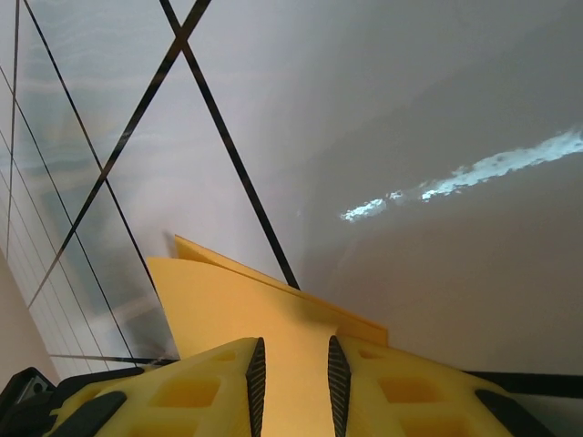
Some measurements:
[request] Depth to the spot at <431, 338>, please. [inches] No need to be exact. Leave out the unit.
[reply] 3
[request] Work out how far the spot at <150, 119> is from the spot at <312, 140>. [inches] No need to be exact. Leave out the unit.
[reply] 3
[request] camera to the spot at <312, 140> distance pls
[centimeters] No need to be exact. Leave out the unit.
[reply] 8
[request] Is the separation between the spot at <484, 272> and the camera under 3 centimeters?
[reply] Nope.
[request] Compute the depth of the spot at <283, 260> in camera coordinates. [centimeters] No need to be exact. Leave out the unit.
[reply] 10
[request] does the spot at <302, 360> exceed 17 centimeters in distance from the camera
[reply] Nope.
